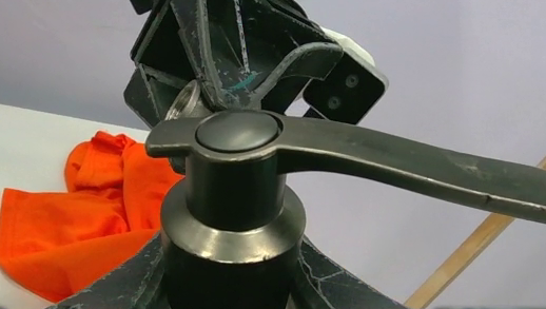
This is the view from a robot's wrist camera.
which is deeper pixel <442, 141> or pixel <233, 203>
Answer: Pixel <442, 141>
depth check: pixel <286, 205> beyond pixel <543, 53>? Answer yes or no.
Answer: No
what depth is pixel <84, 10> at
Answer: Around 718 millimeters
